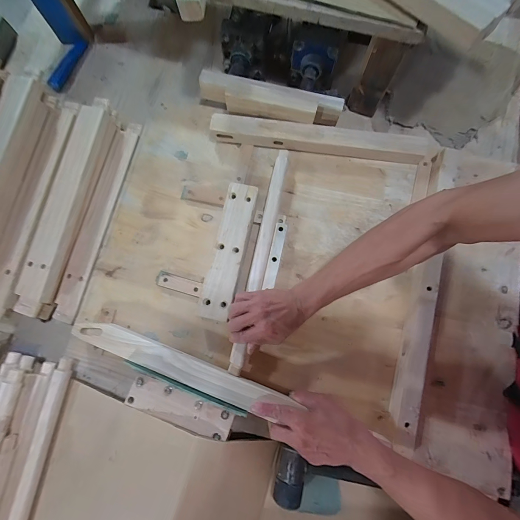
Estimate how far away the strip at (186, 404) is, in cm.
45.1
